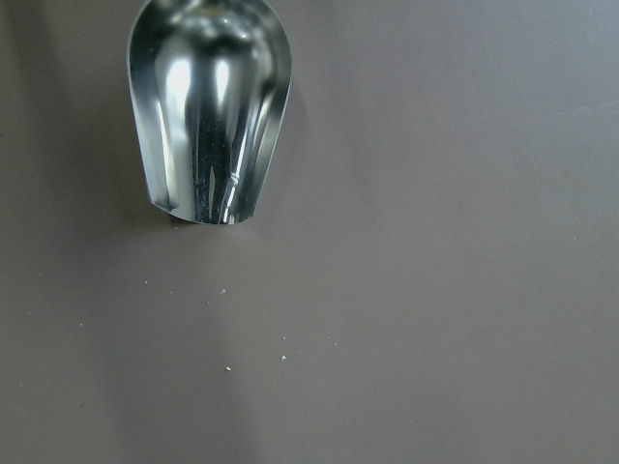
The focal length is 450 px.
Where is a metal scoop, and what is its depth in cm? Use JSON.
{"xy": [208, 111], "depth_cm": 27.9}
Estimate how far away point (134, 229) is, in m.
0.307
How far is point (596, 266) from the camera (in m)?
0.315
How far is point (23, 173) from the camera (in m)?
0.303
